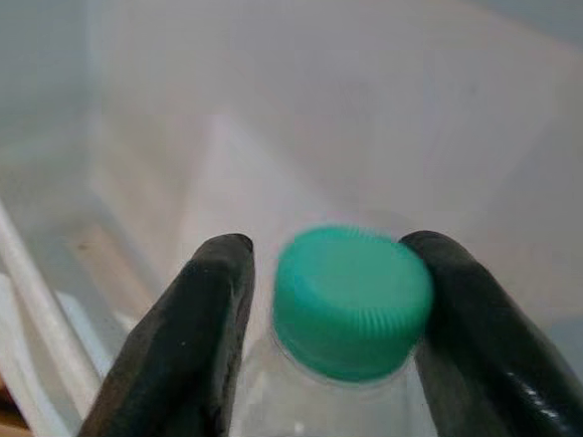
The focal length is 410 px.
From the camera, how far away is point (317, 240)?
86 mm

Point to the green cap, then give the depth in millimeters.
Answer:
(350, 300), 73 millimeters

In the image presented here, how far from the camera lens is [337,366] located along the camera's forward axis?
0.075 m

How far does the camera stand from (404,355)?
0.253ft

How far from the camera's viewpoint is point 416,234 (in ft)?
0.302

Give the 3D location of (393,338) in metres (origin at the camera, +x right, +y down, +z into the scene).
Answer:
(0.018, 0.021, 0.071)

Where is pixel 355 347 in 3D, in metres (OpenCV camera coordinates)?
(0.011, 0.023, 0.072)

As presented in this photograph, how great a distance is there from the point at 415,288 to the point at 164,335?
45mm

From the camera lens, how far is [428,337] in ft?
0.250

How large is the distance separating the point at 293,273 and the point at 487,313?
35 mm

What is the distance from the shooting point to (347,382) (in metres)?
0.078

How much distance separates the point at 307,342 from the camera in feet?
0.240

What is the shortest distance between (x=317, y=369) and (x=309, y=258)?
0.069 feet

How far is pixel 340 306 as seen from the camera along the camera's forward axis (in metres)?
0.072
